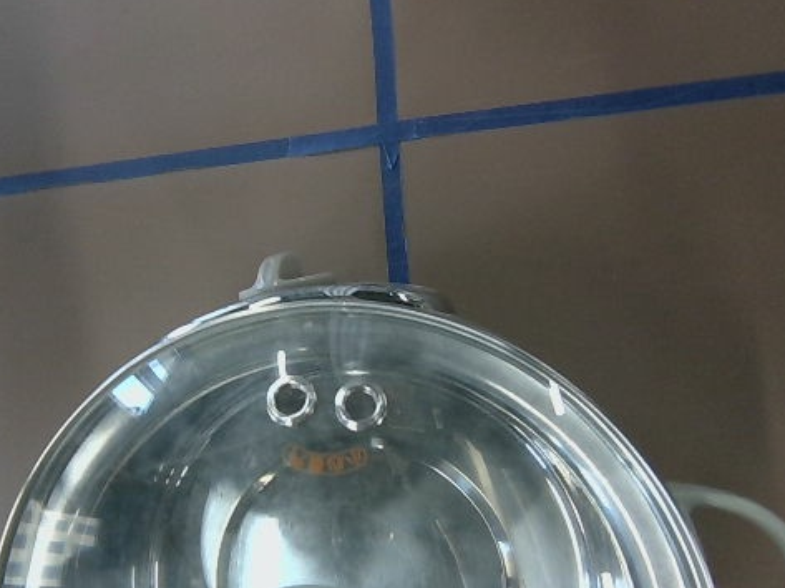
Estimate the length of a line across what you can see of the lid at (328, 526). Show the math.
Real span ~ 21.6 cm
Endpoints: (5, 535), (680, 518)
Span in the image = sqrt((680 - 5)**2 + (535 - 518)**2) = 675 px
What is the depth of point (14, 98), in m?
0.406
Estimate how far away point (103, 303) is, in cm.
40.1
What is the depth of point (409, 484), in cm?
30.1
